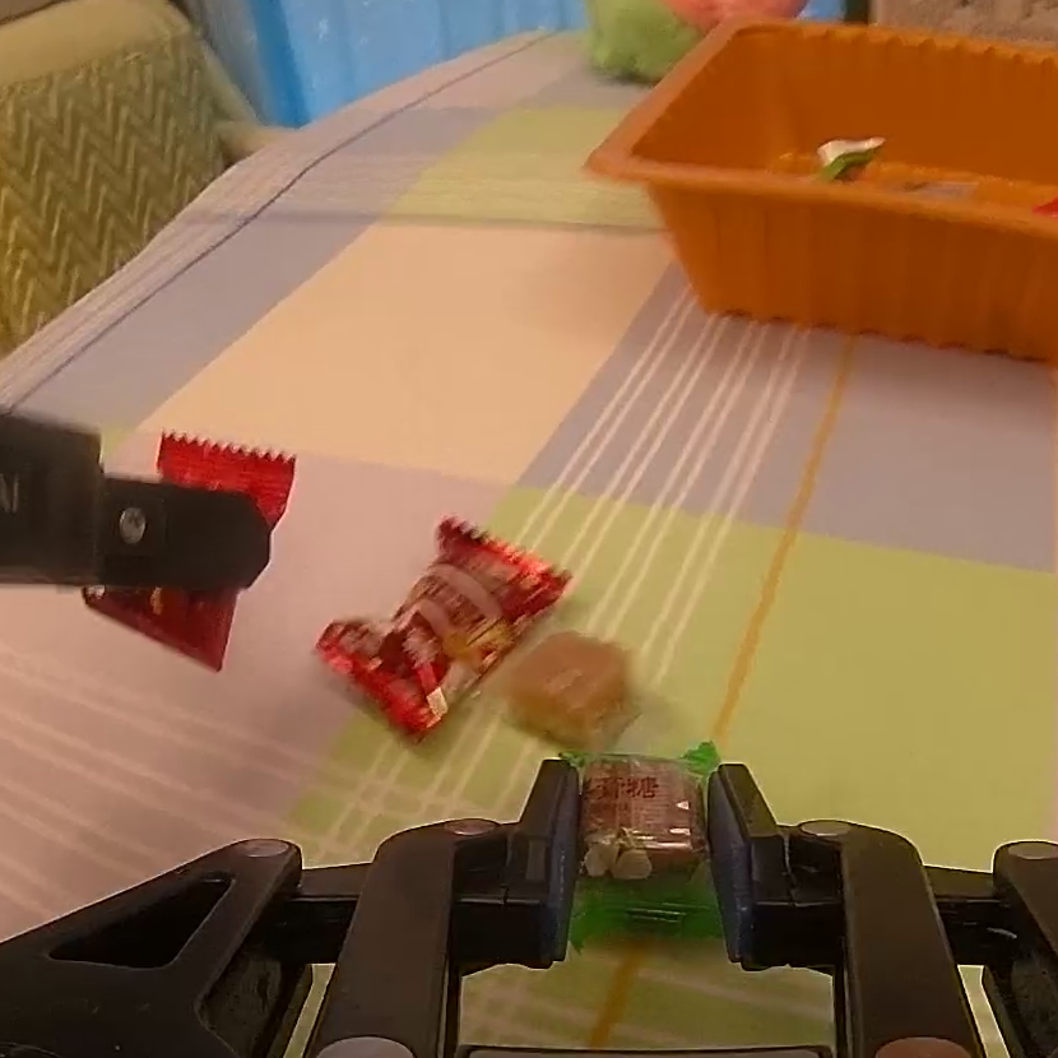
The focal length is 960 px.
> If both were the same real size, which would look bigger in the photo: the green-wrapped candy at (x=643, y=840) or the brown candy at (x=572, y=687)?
the green-wrapped candy
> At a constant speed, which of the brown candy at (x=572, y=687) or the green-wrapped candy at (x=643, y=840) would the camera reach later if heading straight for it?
the brown candy
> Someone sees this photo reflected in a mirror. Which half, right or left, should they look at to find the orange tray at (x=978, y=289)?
left
